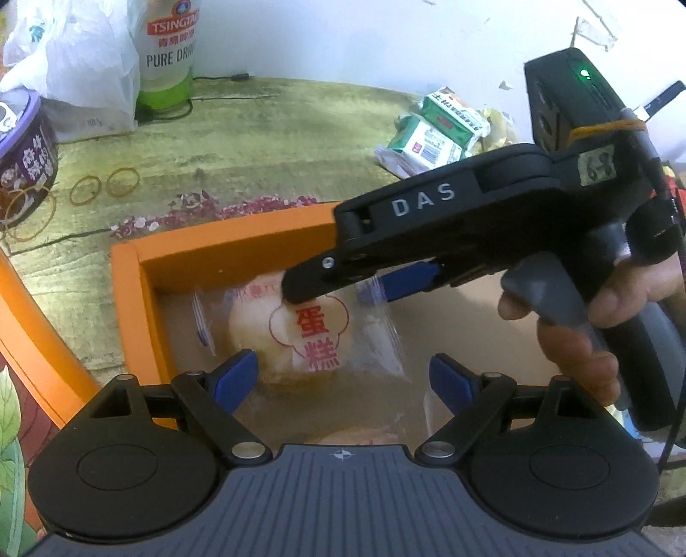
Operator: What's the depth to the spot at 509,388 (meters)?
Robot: I'd estimate 0.084 m.
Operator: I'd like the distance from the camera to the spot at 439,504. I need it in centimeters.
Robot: The depth is 4.6 cm.
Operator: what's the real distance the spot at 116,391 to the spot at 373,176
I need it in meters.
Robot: roughly 0.274 m
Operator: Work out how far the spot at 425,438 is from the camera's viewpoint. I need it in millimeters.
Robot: Estimated at 210 mm.
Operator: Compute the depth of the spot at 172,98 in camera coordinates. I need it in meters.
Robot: The camera is 0.235 m from the spot at 172,98.
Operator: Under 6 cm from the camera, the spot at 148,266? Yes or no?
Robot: no
